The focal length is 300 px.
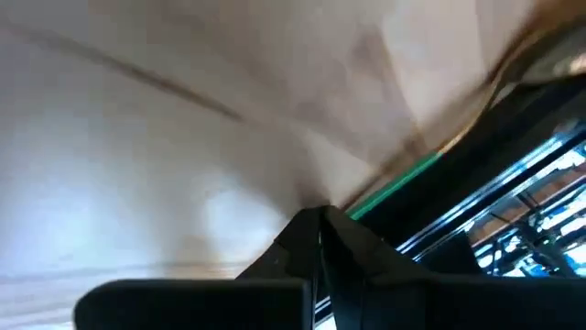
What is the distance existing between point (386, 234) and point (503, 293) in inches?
3.63

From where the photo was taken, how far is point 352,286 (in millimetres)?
67

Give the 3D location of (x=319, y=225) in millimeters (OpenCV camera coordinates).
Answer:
(8, 17, 86)

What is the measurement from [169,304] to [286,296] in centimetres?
1.4

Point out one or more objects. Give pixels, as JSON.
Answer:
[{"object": "green strip", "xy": [394, 187]}]

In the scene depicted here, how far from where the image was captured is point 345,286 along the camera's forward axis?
72mm

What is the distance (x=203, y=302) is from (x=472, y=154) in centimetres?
11.3

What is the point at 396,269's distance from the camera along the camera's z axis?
0.060 metres

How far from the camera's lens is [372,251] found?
0.068 meters

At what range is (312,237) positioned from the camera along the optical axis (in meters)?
0.076

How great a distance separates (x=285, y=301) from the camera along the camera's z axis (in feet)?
0.115

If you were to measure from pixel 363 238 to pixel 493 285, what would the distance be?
0.134ft

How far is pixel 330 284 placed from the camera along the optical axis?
0.085 m

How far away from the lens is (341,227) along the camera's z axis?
8.2 centimetres

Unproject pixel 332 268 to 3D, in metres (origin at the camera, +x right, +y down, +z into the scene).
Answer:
(0.011, 0.028, 0.082)
